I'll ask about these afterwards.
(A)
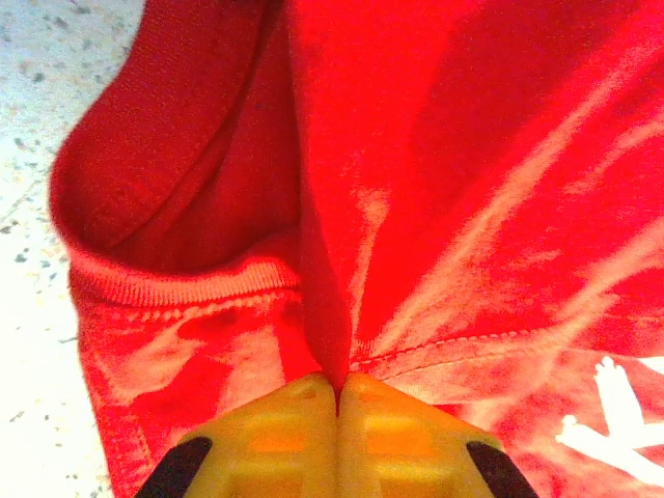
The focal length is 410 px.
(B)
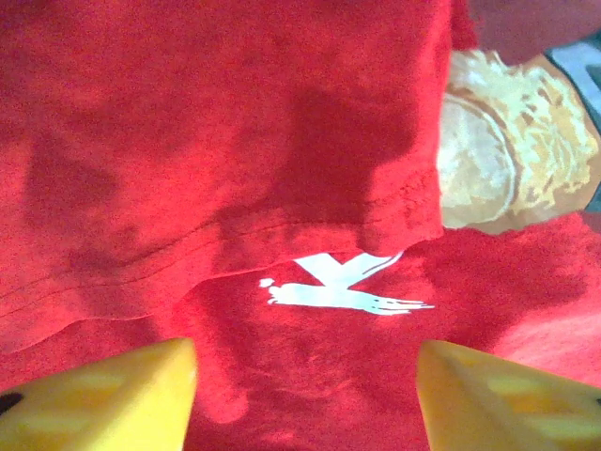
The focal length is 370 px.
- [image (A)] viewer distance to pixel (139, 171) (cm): 10
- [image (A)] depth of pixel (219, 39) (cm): 9
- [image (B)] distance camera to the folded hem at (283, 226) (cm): 12
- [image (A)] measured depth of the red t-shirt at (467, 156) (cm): 10
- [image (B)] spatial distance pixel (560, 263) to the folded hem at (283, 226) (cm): 10
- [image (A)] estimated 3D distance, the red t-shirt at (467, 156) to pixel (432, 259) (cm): 3
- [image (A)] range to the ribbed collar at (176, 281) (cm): 10
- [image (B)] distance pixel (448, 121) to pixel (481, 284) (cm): 6
